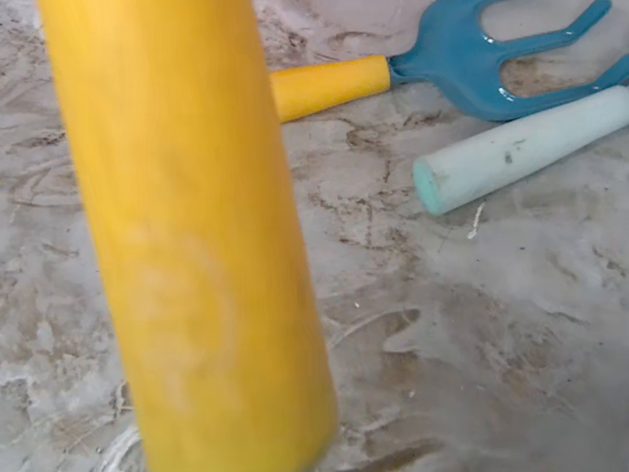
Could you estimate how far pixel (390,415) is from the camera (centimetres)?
25.7
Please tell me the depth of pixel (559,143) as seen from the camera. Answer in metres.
0.270
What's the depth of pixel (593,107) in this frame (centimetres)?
27.4
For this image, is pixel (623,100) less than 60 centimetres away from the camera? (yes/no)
Yes.
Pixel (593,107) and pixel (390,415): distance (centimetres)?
15.4
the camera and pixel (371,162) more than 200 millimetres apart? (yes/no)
Yes.
